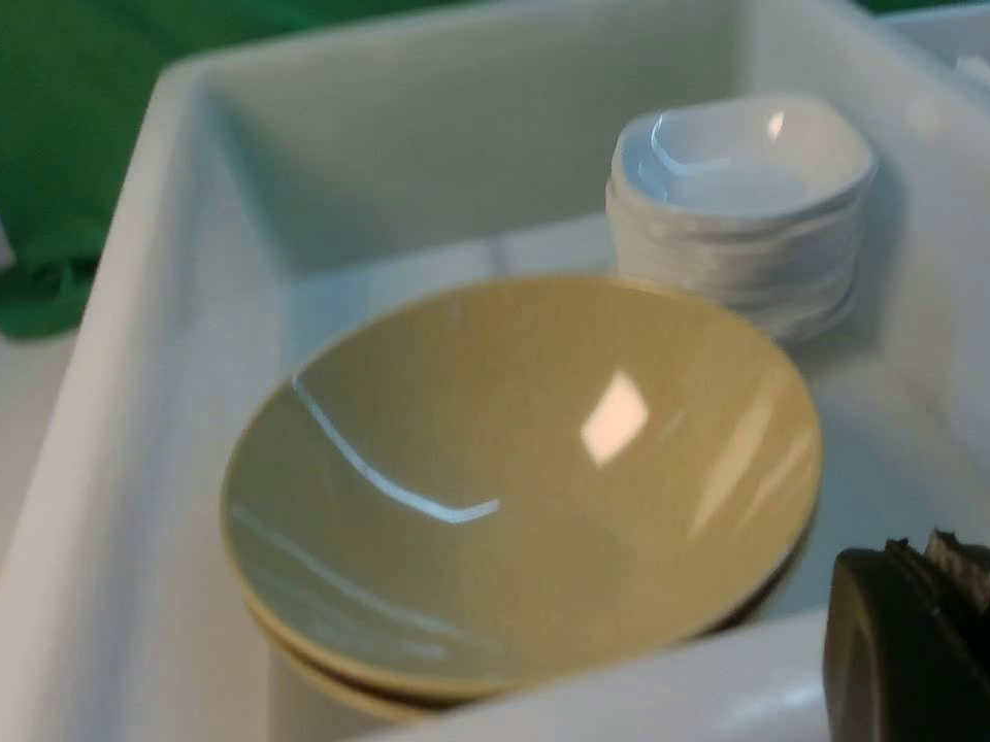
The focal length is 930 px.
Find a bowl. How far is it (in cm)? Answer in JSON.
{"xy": [525, 472], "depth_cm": 43.3}
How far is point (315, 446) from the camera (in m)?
0.395
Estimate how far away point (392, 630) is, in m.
0.354
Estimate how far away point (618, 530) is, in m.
0.405
